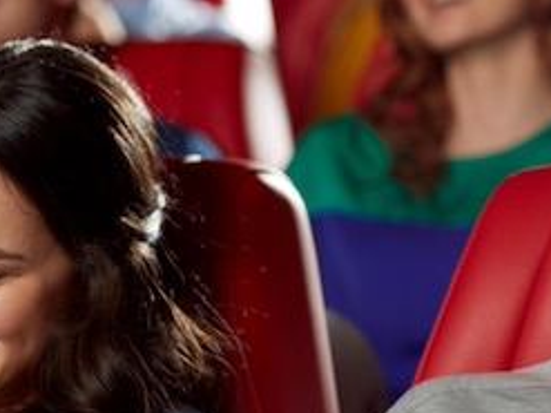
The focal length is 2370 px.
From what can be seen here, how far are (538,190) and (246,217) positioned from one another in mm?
228

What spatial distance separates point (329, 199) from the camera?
2.64 metres

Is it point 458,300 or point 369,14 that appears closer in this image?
point 458,300

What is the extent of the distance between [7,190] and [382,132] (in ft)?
3.41

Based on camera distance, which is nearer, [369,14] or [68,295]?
[68,295]

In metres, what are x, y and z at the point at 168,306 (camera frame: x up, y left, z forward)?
(-0.07, 0.08, 1.76)

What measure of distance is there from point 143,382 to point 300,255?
0.63 feet

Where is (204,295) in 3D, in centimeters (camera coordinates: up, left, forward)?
(-7, 5, 181)

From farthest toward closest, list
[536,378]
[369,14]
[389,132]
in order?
[369,14]
[389,132]
[536,378]

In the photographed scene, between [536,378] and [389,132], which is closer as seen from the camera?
[536,378]

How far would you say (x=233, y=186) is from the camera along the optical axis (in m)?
1.86

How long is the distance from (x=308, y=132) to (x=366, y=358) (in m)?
0.48

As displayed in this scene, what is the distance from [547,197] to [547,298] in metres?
0.08

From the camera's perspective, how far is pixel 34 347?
172 centimetres

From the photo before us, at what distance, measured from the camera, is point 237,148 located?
8.73ft

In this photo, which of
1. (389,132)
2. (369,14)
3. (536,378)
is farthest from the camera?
(369,14)

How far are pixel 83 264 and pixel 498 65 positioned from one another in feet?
3.56

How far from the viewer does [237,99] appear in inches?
105

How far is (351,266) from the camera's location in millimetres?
2542

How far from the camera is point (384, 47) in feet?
10.6

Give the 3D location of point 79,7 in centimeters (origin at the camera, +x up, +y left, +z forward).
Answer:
(27, 27, 324)

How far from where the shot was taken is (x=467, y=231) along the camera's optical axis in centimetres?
252

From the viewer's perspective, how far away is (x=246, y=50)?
2698 mm
